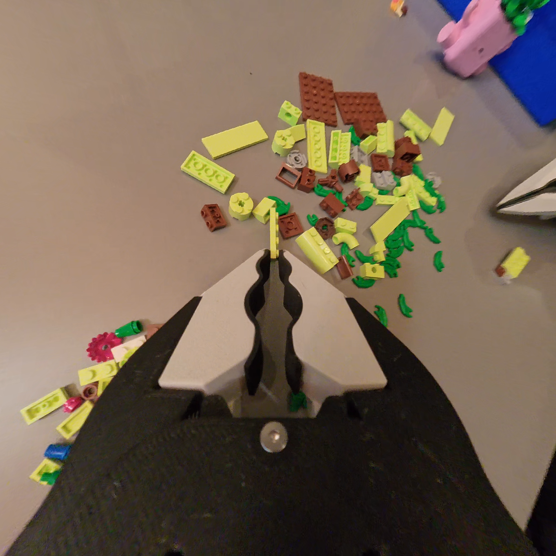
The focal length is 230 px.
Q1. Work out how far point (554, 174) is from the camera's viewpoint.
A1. Along the camera's viewing axis, point (554, 174) is 20.0 centimeters out.

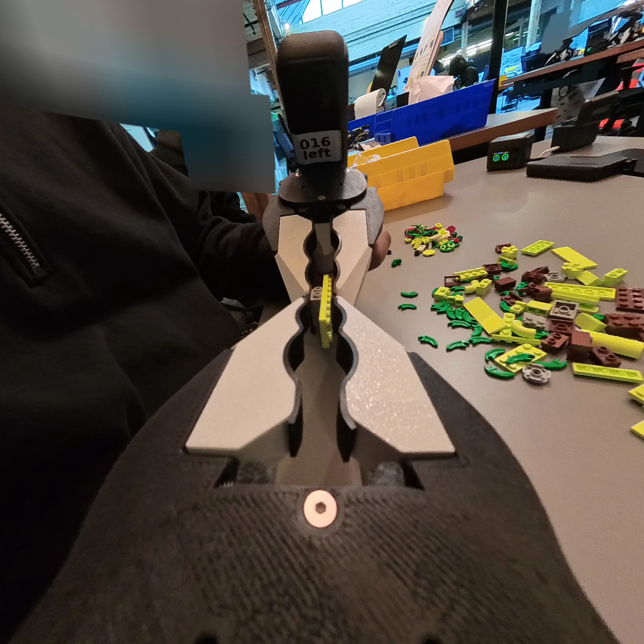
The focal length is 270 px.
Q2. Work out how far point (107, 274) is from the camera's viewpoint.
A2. Along the camera's viewing axis, point (107, 274) is 21.9 centimeters out.

